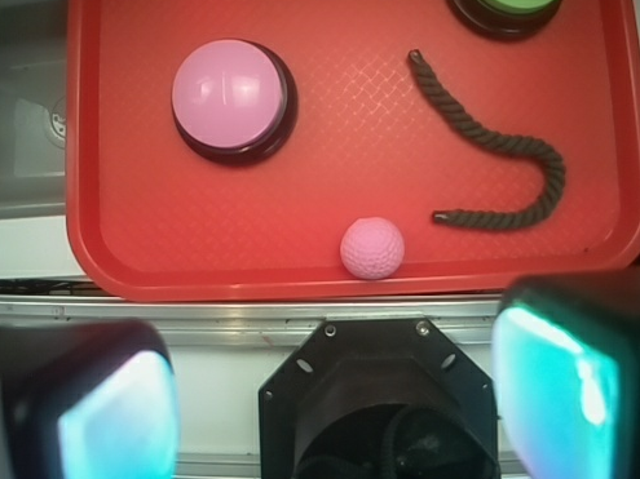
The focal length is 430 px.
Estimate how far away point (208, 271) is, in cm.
29.9
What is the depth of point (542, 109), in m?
0.306
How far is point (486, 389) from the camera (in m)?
0.260
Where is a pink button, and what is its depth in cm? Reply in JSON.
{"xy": [229, 91], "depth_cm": 27.8}
